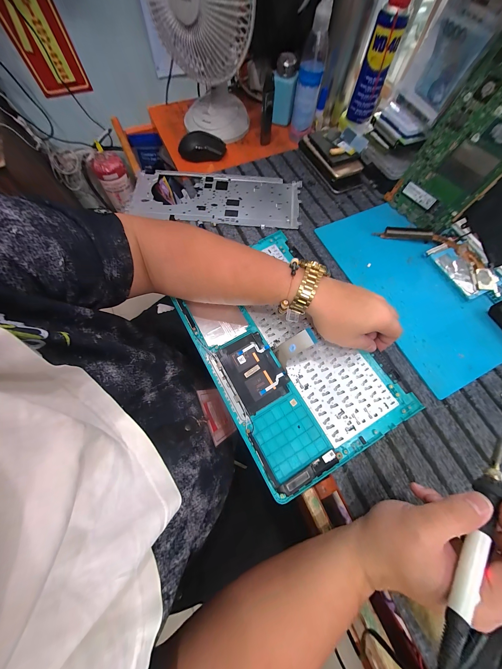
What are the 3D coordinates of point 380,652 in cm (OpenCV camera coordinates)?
(13.6, 33.3, 23.2)

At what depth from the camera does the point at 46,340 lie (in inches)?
7.34

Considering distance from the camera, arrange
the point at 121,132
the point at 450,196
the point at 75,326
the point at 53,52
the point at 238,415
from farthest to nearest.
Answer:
the point at 53,52, the point at 121,132, the point at 450,196, the point at 238,415, the point at 75,326

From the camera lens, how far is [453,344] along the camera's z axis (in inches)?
13.82

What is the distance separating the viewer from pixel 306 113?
0.497 m

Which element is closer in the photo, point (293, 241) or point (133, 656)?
point (133, 656)

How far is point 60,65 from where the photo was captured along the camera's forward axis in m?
0.933

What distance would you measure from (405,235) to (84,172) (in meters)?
1.496

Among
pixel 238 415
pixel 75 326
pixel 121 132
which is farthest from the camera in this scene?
pixel 121 132

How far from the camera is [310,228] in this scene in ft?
1.420

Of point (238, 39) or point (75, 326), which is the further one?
point (238, 39)

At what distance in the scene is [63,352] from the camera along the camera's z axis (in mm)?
202

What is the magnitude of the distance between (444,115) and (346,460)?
1.802 feet

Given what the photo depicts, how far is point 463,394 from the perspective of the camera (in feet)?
1.067

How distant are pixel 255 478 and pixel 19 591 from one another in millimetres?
396

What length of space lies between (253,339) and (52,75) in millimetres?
1555

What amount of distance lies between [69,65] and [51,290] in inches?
59.96

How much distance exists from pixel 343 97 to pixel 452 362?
622 mm

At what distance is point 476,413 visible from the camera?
317 millimetres

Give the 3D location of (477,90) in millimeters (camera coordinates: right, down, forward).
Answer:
(325, -349, 317)

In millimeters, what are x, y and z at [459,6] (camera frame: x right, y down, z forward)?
(294, -464, 312)

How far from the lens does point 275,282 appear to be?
268mm

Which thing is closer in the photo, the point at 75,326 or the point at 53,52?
the point at 75,326
